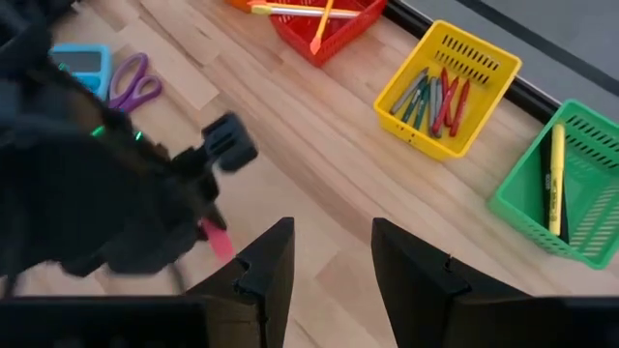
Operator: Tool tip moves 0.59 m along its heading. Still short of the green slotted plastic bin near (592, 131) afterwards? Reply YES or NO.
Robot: NO
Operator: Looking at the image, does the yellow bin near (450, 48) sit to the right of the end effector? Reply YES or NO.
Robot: YES
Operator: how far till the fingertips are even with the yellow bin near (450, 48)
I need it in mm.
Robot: 341 mm forward.
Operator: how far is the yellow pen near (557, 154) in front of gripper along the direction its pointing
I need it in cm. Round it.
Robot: Looks like 24 cm.
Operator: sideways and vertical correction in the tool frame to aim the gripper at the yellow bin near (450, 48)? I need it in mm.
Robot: Go 175 mm to the right and 67 mm up.
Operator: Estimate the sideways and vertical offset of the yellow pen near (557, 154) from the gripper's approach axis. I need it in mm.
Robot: The sideways and vertical offset from the gripper's axis to the yellow pen near (557, 154) is 273 mm to the right and 46 mm down.
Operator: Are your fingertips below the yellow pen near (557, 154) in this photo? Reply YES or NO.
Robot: YES.
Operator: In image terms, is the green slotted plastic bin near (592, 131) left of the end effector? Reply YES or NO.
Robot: NO
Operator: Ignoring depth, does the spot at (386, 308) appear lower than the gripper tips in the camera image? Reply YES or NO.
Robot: YES.
